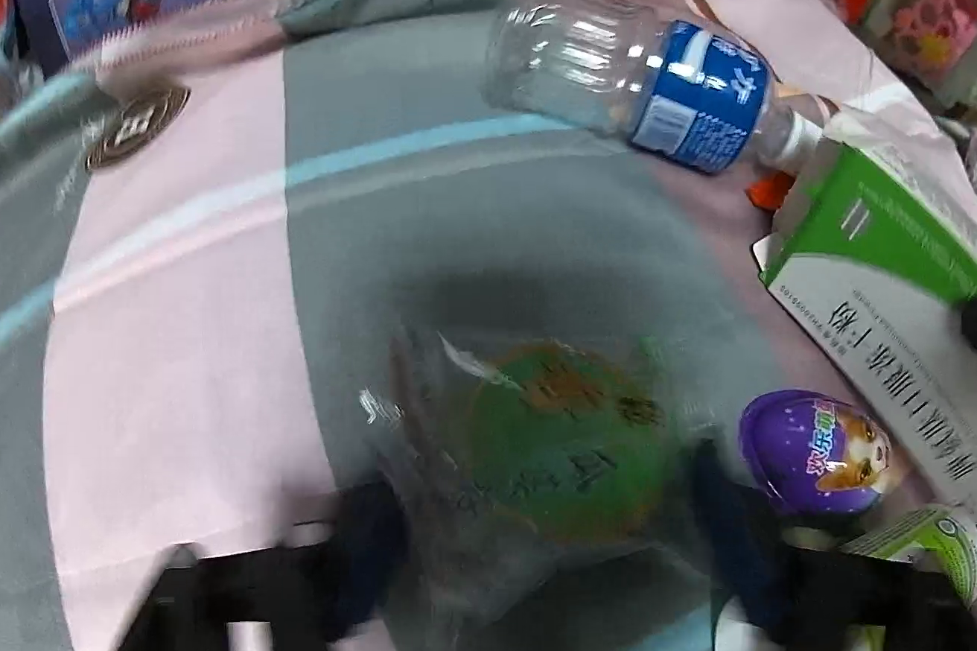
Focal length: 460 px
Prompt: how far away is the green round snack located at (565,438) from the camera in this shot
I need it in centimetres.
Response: 9.9

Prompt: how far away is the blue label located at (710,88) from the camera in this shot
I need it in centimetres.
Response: 15.5

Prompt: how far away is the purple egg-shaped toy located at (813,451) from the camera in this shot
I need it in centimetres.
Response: 12.5

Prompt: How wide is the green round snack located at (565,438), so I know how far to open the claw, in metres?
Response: 0.049

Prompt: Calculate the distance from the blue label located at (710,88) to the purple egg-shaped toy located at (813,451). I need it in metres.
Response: 0.139

